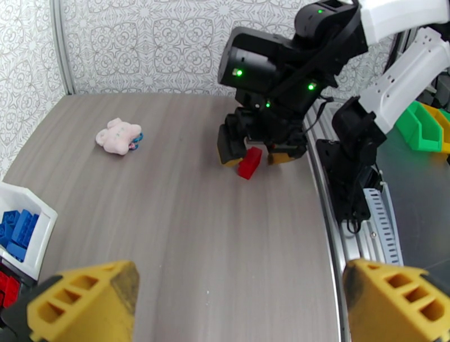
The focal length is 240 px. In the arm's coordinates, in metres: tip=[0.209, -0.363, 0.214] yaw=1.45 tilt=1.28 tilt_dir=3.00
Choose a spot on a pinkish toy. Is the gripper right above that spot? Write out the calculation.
Pinkish toy: pixel (119, 138)
Where the gripper would land: (226, 324)
Gap right in the picture: about -0.204 m
Gap up in the picture: about 0.281 m
Picture right, in the arm's axes = (cos(yaw), sin(yaw)) = (cos(1.45), sin(1.45)) = (0.121, 0.993)
Picture up, in the arm's axes = (-sin(yaw), cos(yaw)) = (-0.993, 0.121)
Move = gap right * picture right + gap up * picture up = -0.204 * (0.121, 0.993) + 0.281 * (-0.993, 0.121) = (-0.304, -0.169) m
New position = tip + move = (0.209, -0.363) + (-0.304, -0.169) = (-0.095, -0.532) m
Length of the move = sqrt((-0.304)^2 + (-0.169)^2) = 0.348 m
Lined up (within 0.02 m)? 0.348 >= 0.02, so no
